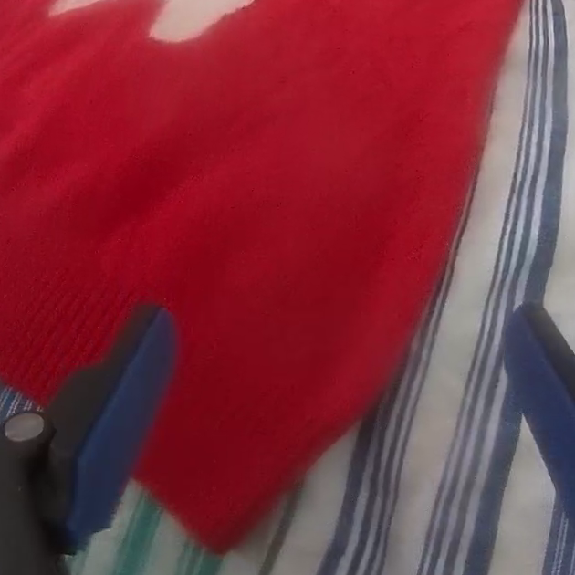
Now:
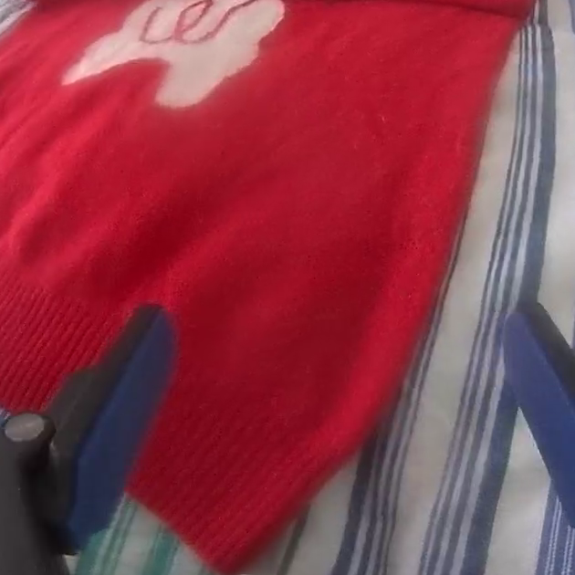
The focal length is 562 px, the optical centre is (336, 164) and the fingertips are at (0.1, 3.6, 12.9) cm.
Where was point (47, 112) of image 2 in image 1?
[32, 44]
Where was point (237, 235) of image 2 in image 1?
[233, 179]
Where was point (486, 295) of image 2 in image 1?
[500, 256]
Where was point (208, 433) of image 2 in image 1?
[197, 393]
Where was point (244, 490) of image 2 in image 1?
[236, 458]
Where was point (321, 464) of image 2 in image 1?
[319, 433]
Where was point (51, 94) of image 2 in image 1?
[36, 26]
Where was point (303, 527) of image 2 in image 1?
[298, 499]
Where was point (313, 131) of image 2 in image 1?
[316, 75]
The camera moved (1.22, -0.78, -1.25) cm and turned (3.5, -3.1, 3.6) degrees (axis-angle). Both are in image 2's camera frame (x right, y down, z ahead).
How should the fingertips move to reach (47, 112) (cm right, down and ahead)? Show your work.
Same point in image 1: (32, 44)
Lens distortion: too large to triangulate
Depth by eye ≈ 27.1 cm
Right of the camera ≈ -15.4 cm
Down from the camera ≈ -2.8 cm
Offset = (right, down, depth) - fingertips = (-15.4, -2.8, 27.1) - (0.1, 3.6, 12.9) = (-15.5, -6.4, 14.2) cm
Between the fingers? no
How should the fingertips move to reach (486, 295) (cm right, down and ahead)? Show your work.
Same point in image 1: (500, 256)
Lens distortion: small
Without the rotation = (500, 256) rotated by (-3.5, 3.1, -3.6) degrees = (542, 282)
Disparity in x = 542 - 486 = 56 px
Pixels from centre = 542 - 336 = 206 px
Depth = (focal length · move right - pixels from centre · move ahead) / disparity = (562 · 1.22 - 206 · (-1.25)) / 56 = (685.64 - (-257.5)) / 56 = 943.14 / 56 = 16.8 cm
Right of the camera ≈ 4.7 cm
Down from the camera ≈ 4.1 cm
Offset = (right, down, depth) - fingertips = (4.7, 4.1, 16.8) - (0.1, 3.6, 12.9) = (4.6, 0.5, 3.9) cm
Between the fingers? no
